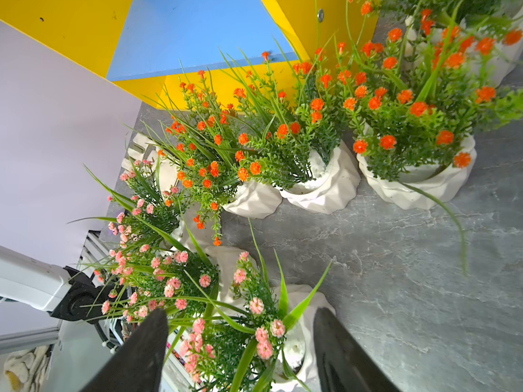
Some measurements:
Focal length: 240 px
By how much, and which way, is the orange-blossomed potted plant near [297, 155] off to the side of the gripper? Reply in plain English. -> The arm's lateral step to align the jaws with the orange-blossomed potted plant near [297, 155] is 5.1cm to the right.
Still short of the white pot near [442, 185] after the jaws advance 20cm straight ahead? -> no
Operator check: the white pot near [442, 185] left or right of TCP? Reply in plain English. -> Relative to the gripper, the white pot near [442, 185] is on the right.
Up or down relative to the camera picture to get the arm pointing at the orange-blossomed potted plant near [297, 155]? Reply in plain English. -> In the camera picture, the jaws need to travel toward the orange-blossomed potted plant near [297, 155] by going up.
